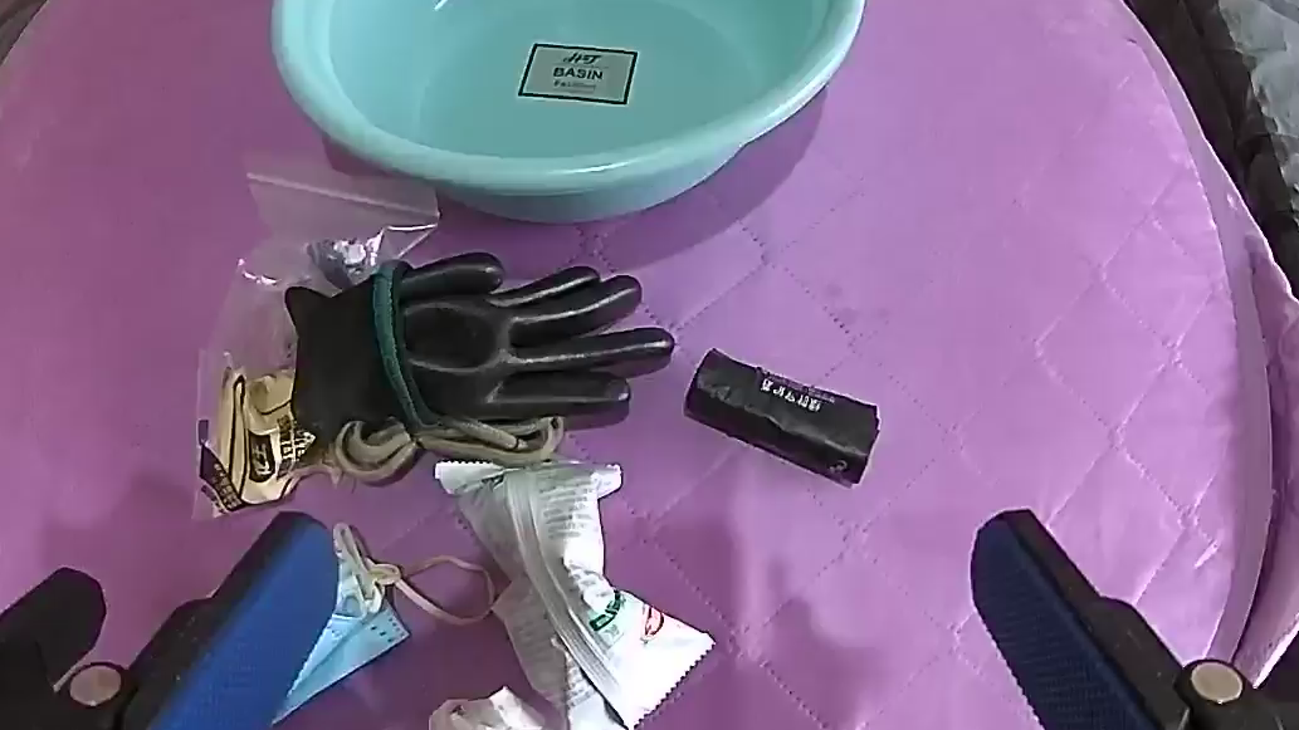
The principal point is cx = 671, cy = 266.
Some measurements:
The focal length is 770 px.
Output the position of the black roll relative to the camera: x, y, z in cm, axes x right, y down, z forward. (4.8, 4.8, 29.5)
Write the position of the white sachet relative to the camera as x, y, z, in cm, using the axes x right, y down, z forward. (-2.4, 9.8, 24.0)
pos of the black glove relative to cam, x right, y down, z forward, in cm (-6.7, 2.2, 27.4)
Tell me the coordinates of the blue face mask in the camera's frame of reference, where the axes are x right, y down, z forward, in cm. (-11.9, 13.4, 26.4)
